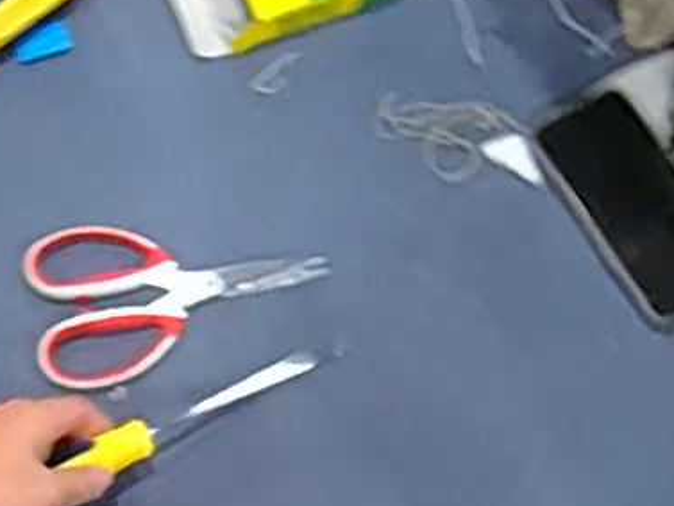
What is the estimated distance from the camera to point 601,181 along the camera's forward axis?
0.859 meters

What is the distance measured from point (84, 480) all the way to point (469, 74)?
0.393 m

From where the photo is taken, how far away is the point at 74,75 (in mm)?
775

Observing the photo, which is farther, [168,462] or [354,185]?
[354,185]

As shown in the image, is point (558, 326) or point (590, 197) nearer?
point (558, 326)

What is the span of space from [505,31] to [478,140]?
96 millimetres

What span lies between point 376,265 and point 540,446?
155mm

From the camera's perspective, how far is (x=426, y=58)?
0.806m

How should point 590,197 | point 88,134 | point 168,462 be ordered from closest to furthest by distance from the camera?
point 168,462 → point 88,134 → point 590,197

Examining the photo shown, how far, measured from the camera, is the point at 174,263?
729 millimetres

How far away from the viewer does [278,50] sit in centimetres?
80.0

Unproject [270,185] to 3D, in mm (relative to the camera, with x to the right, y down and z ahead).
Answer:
(-45, -46, 758)

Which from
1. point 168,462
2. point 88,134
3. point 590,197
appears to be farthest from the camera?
point 590,197

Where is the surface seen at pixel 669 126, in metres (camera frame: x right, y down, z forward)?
(0.226, -0.086, 0.796)

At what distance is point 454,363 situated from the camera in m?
0.730

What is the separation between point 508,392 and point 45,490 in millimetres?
304

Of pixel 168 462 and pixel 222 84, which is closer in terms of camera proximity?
pixel 168 462

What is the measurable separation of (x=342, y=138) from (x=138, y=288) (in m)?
0.175

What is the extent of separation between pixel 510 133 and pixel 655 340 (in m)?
0.170

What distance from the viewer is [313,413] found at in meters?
0.708

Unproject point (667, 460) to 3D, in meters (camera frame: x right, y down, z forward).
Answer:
(0.205, 0.130, 0.716)

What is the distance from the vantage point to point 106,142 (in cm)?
75.7

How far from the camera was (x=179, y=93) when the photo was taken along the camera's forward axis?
0.779m
